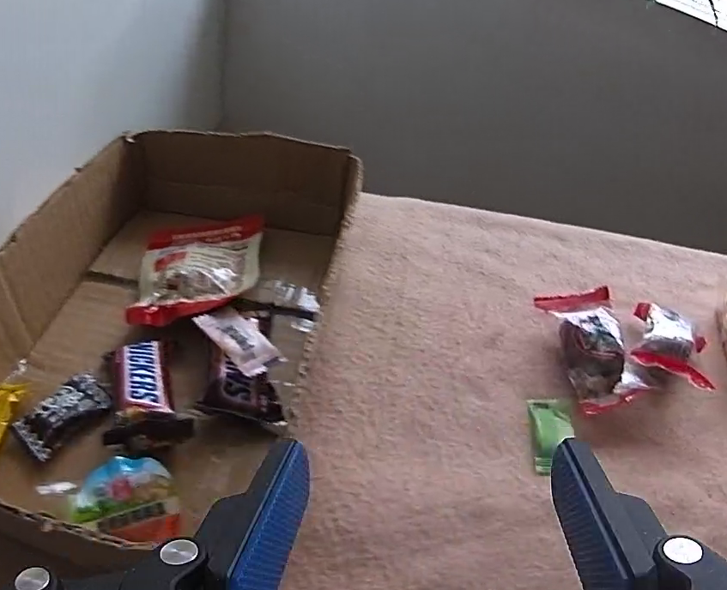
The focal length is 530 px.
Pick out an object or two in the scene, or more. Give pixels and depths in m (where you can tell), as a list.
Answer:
- green sachet (547, 428): 0.240 m
- jelly cup (130, 493): 0.169 m
- red-and-white pouch (196, 265): 0.276 m
- open cardboard box (347, 189)

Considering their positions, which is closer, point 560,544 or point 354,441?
point 560,544

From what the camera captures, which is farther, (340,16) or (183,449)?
(340,16)

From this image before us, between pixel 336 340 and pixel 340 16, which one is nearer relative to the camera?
pixel 336 340

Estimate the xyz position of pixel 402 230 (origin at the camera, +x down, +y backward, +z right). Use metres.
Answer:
(-0.044, -0.358, 0.027)

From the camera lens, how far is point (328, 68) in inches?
28.43

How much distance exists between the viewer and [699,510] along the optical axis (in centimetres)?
20.5

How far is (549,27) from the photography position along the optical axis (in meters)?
0.65

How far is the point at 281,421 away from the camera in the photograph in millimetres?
222

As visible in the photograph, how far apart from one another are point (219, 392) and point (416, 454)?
0.299 ft

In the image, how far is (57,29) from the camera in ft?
1.03

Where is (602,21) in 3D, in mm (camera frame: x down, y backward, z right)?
(-401, -631, 330)

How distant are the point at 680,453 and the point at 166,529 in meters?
0.25

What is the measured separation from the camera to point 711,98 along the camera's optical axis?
672mm

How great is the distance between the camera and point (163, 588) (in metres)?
0.06

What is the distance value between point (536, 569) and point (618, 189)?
768 millimetres

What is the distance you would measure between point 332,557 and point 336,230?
0.687 feet

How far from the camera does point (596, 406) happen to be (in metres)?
0.24
